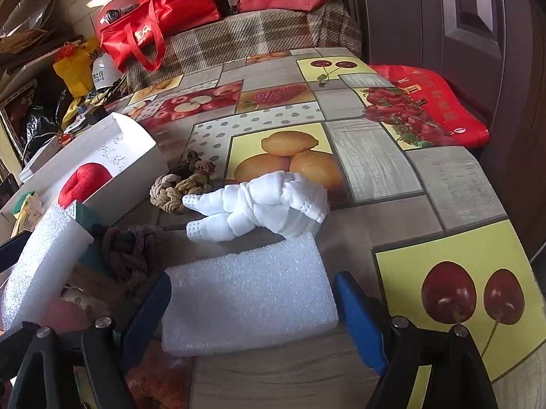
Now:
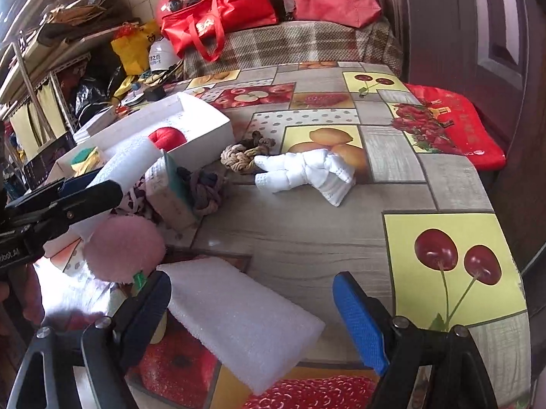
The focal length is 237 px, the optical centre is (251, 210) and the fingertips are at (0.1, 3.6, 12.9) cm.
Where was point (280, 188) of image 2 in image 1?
[222, 240]
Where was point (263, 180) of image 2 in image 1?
[196, 233]
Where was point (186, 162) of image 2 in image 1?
[109, 209]
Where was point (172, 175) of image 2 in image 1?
[86, 238]
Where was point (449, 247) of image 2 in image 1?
[465, 285]
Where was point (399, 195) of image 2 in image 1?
[391, 219]
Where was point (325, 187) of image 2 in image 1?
[287, 230]
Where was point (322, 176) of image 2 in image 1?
[280, 216]
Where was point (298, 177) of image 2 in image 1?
[244, 222]
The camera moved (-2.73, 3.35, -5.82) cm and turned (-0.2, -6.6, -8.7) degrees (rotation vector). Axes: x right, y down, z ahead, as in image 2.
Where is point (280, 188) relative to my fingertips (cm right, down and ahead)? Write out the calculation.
In image 1: (222, 240)
Lens distortion: small
Corrected for the turn = (222, 240) rotated by (0.2, 6.6, 8.7) degrees = (245, 236)
Shift in y = 236 - 188 = 48 px
Pixels from centre = 236 - 210 = 26 px
Depth = (focal length * move down - pixels from centre * move ahead) / shift = (237 * 3.35 - 26 * (-5.82)) / 48 = (793.95 - (-151.32)) / 48 = 945.27 / 48 = 19.7 cm
Right of the camera = (x - centre x) * depth / focal length = (280 - 251) * 19.7 / 237 = 2.4 cm
Down from the camera = (y - centre y) * depth / focal length = (188 - 210) * 19.7 / 237 = -1.8 cm
From the fingertips = (right, down, depth) - fingertips = (2.4, -1.8, 19.7) - (0.1, 3.6, 12.9) = (2.3, -5.4, 6.8) cm
Would the fingertips close on that exact spot? no
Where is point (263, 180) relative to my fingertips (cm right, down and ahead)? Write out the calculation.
In image 1: (196, 233)
Lens distortion: small
Corrected for the turn = (196, 233) rotated by (0.2, 6.6, 8.7) degrees = (221, 225)
Shift in y = 225 - 180 = 45 px
Pixels from centre = 225 - 210 = 15 px
Depth = (focal length * move down - pixels from centre * move ahead) / shift = (237 * 3.35 - 15 * (-5.82)) / 45 = (793.95 - (-87.3)) / 45 = 881.25 / 45 = 19.6 cm
Right of the camera = (x - centre x) * depth / focal length = (263 - 251) * 19.6 / 237 = 1.0 cm
Down from the camera = (y - centre y) * depth / focal length = (180 - 210) * 19.6 / 237 = -2.5 cm
From the fingertips = (right, down, depth) - fingertips = (1.0, -2.5, 19.6) - (0.1, 3.6, 12.9) = (0.9, -6.1, 6.7) cm
Would the fingertips close on that exact spot? no
